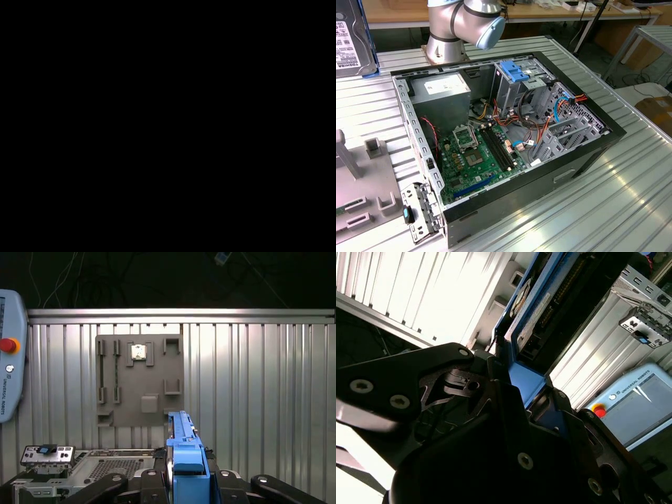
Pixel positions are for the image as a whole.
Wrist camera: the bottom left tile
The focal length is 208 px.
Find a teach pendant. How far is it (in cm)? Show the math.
Location: (8, 372)
Edges: (13, 291), (13, 414)
Span in pixels = 414 - 291 = 123 px
Physical span ~ 27.2 cm
Distance from the camera = focal length * physical span / span in pixels = 208 * 27.2 / 123 = 46.0 cm
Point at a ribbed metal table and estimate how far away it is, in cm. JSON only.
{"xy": [262, 398], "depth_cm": 50.7}
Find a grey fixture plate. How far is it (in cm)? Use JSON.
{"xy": [139, 380], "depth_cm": 48.7}
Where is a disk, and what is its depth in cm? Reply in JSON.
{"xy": [183, 449], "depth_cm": 12.4}
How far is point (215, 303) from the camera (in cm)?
133.1
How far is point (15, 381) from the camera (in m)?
0.46
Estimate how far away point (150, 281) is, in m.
1.31
